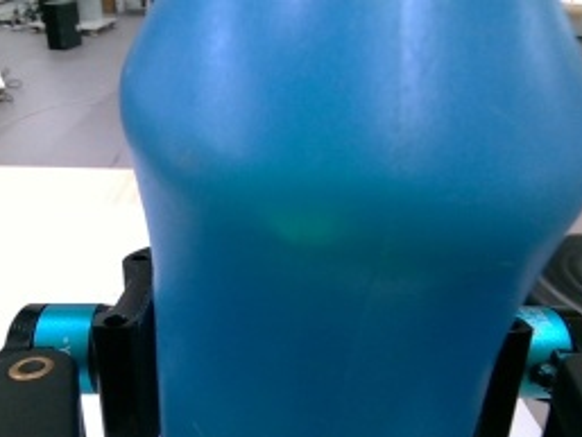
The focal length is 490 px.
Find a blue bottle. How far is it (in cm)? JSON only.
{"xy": [365, 139], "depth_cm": 4.4}
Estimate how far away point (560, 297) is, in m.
0.574
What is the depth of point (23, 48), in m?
3.970
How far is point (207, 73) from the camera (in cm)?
4.8
